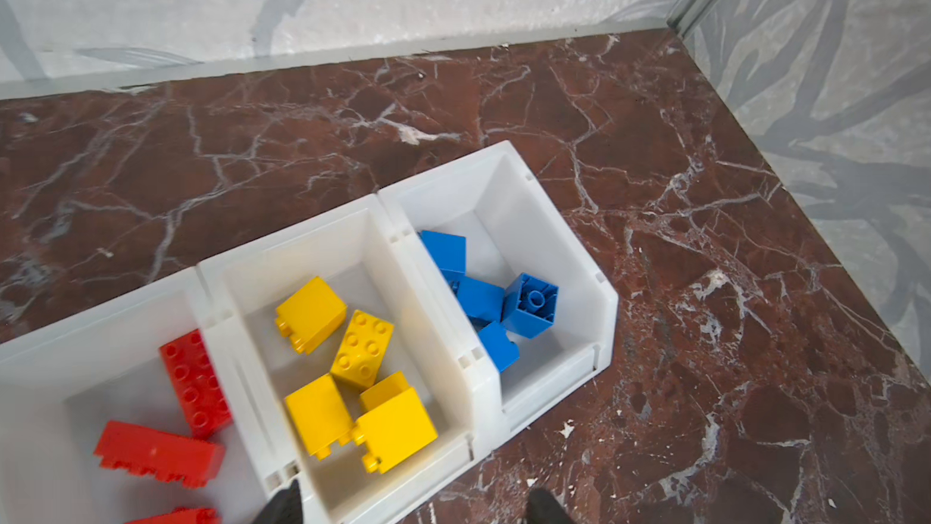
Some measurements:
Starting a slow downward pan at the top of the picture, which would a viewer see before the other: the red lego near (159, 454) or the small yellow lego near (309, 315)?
the small yellow lego
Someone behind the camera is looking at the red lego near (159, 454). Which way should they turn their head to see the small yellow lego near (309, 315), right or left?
right
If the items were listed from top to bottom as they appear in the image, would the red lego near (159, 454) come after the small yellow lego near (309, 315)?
yes
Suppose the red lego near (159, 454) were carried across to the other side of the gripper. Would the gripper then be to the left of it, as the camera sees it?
yes
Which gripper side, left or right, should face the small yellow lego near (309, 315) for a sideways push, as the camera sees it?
left
